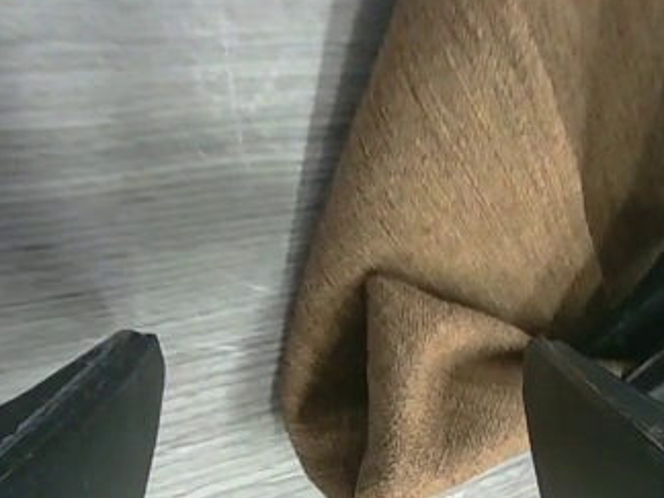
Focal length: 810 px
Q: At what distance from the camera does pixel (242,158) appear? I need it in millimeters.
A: Roughly 164 mm
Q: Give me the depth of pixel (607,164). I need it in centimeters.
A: Roughly 22.3 cm
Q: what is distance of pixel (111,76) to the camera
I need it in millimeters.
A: Roughly 145 mm
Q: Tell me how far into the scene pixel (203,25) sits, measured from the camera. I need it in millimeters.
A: Roughly 151 mm
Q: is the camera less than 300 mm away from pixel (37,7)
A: Yes
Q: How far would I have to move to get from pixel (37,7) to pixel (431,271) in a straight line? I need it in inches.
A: Roughly 4.0 in
